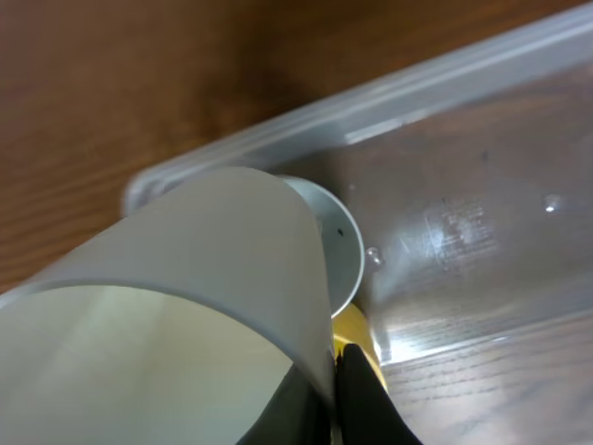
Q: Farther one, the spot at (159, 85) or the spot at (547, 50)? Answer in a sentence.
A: That would be the spot at (159, 85).
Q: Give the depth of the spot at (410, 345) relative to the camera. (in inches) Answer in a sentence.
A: The spot at (410, 345) sits about 10.9 in away.
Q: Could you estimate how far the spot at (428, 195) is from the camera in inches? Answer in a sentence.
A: I'd estimate 10.1 in.
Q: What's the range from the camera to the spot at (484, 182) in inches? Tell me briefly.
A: Looks like 9.8 in.
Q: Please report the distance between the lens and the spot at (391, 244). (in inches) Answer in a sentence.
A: It's roughly 10.5 in from the lens.
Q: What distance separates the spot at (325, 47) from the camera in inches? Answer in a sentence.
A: It's 10.0 in away.
